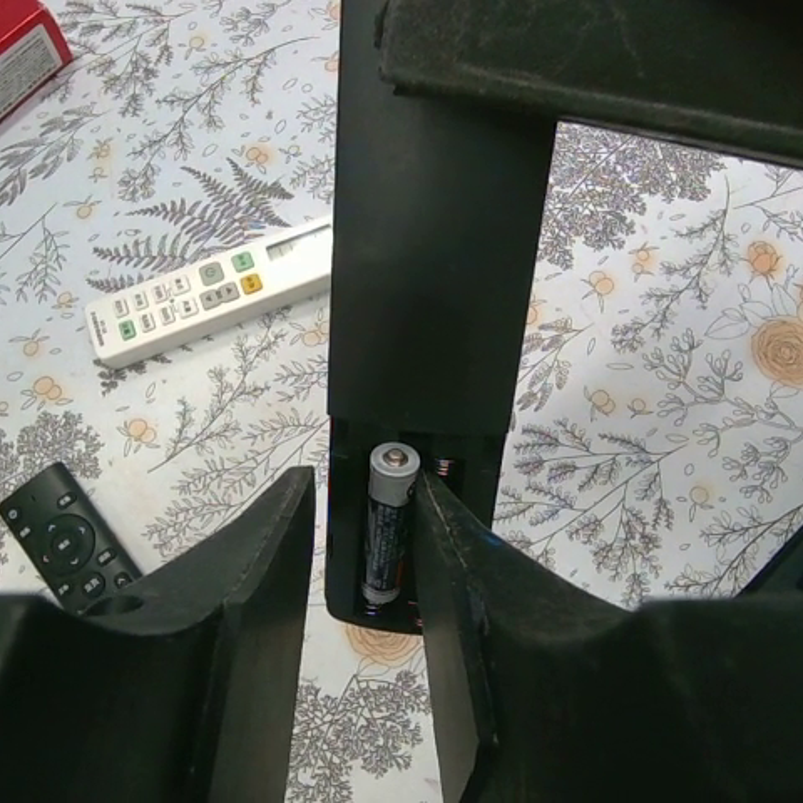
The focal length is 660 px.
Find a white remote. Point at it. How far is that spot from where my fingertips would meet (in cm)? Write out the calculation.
Where the fingertips would meet: pixel (362, 487), depth ~ 14.9 cm
White remote: pixel (201, 300), depth ~ 34.7 cm
Ahead = object depth - fingertip depth = 34.7 - 14.9 = 19.8 cm
Right of the fingertips ~ -8.7 cm
Down from the fingertips ~ -7.5 cm
Distance = sqrt(ahead**2 + right**2 + down**2) = sqrt(19.8**2 + (-8.7)**2 + (-7.5)**2) = 22.9 cm
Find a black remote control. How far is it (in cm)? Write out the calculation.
Position in the image: (77, 556)
Edges: (34, 563), (100, 517)
Size in pixels = sqrt((100 - 34)**2 + (563 - 517)**2) = 80 px
Real size ~ 3.8 cm
Distance = focal length * real size / size in pixels = 660 * 3.8 / 80 = 31.4 cm
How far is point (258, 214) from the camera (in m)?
0.38
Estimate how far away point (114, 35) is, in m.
0.42
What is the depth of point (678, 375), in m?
0.35
